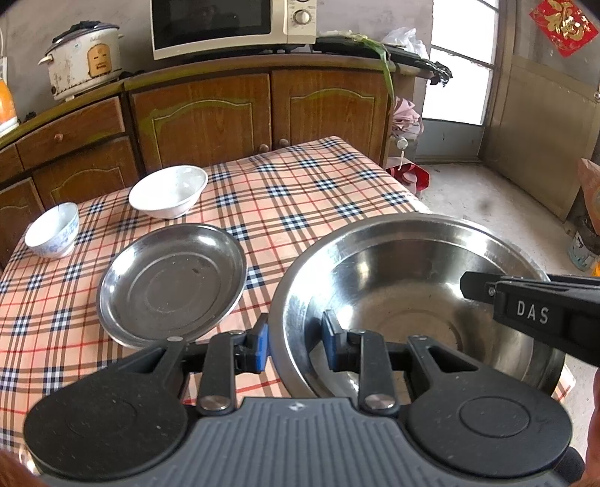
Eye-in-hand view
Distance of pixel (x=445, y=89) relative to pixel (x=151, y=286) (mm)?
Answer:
2055 mm
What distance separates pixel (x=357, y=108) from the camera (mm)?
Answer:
759 mm
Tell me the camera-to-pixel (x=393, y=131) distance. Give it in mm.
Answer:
974 mm
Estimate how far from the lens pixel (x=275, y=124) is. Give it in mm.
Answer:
730 mm
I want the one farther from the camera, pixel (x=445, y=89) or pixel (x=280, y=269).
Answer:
pixel (x=445, y=89)
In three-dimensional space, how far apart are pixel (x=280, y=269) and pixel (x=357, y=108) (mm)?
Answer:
632 mm
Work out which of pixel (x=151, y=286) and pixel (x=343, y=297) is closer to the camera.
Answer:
pixel (x=343, y=297)
